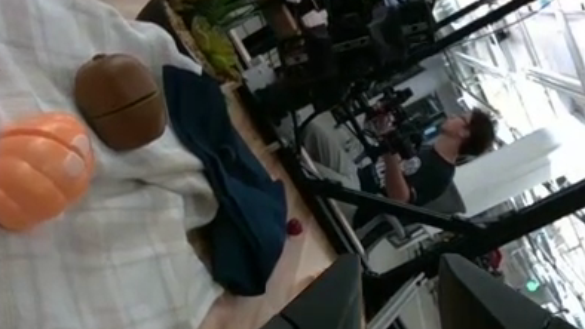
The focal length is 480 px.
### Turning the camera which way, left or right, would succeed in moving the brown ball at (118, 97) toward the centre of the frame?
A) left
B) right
A)

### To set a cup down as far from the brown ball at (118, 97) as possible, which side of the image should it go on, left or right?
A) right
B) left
A)

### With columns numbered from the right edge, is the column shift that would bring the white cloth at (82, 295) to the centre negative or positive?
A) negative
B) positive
A)

